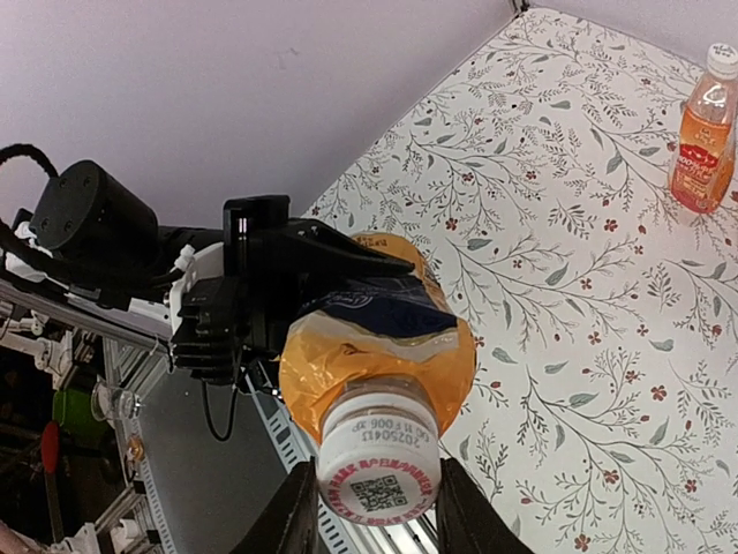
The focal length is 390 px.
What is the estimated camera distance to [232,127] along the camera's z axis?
1.835 feet

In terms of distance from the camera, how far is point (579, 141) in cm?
45.6

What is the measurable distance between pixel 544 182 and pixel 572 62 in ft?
0.797

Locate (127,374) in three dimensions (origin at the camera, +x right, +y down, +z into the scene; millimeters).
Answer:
(-587, 240, 803)

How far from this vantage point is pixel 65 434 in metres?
2.007

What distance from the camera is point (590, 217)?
415 millimetres

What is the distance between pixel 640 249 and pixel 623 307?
2.81 inches

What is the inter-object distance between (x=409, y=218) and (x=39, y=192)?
1.883 ft

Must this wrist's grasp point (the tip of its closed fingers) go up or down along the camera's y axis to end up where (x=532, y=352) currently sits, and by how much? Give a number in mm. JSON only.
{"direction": "down", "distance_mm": 32}

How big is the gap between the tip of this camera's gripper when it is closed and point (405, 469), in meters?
0.018

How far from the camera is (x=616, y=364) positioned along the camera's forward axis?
34.5cm

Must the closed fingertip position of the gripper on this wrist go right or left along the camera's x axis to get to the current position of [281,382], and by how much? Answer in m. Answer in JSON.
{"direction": "left", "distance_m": 0.028}

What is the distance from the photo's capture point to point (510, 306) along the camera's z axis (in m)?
0.430

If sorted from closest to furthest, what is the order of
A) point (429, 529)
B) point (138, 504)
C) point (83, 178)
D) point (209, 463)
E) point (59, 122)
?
point (83, 178) < point (429, 529) < point (59, 122) < point (209, 463) < point (138, 504)

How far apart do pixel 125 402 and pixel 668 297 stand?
0.971 metres

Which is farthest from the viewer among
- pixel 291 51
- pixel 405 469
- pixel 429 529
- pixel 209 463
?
pixel 209 463

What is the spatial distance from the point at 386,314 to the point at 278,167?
0.572 m

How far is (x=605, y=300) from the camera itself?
0.374 m

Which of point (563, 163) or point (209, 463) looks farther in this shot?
point (209, 463)

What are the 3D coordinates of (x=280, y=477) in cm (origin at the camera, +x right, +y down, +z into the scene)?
(-12.6, 28.2, 49.1)

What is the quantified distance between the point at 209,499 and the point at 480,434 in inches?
17.99

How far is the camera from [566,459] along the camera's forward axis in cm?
33.4

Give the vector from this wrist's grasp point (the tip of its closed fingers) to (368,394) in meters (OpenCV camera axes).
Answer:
(-0.002, -0.022, 0.004)

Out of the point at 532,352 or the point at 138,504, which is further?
the point at 138,504

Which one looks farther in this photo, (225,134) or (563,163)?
(225,134)

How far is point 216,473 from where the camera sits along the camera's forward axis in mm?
551

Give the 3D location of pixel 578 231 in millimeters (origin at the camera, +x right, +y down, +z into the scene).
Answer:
(244, -51, 418)
